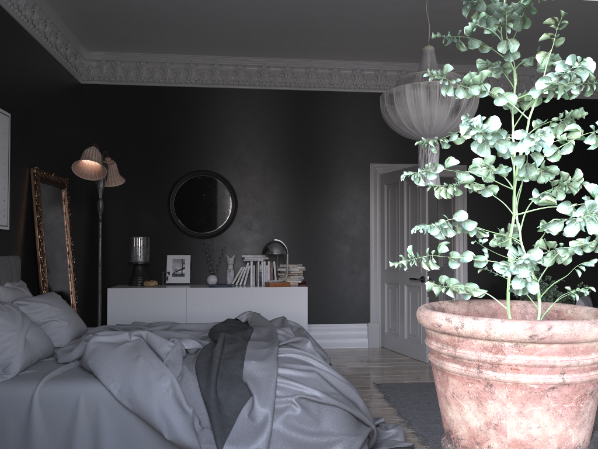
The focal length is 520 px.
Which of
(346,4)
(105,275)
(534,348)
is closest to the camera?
(534,348)

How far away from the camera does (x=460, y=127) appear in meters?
0.96

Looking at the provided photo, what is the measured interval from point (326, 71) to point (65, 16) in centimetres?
326

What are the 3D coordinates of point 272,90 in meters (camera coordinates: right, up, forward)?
(-0.36, 1.96, 7.06)

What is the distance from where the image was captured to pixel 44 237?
5.31 meters

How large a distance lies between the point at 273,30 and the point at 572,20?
3365 mm

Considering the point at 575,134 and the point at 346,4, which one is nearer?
the point at 575,134

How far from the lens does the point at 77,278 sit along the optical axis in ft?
22.0

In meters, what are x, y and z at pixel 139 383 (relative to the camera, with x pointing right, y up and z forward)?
(-0.94, -0.87, 3.04)

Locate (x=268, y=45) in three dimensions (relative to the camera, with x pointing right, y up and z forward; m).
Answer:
(-0.39, 2.38, 6.51)

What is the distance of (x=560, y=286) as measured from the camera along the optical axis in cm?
741

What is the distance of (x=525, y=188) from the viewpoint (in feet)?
24.3

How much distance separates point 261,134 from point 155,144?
1422 millimetres

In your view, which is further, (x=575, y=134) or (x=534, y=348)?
(x=575, y=134)

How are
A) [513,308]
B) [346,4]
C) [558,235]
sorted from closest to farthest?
1. [513,308]
2. [346,4]
3. [558,235]

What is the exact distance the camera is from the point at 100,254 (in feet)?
17.6

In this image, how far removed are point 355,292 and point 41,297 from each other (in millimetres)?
4147

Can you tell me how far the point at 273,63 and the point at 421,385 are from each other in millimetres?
4507

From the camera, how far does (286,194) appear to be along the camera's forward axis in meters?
7.05

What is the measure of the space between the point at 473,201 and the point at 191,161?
3.95 meters

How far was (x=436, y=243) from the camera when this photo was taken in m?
12.8

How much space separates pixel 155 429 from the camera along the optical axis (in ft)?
10.1

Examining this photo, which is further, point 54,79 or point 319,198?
point 319,198
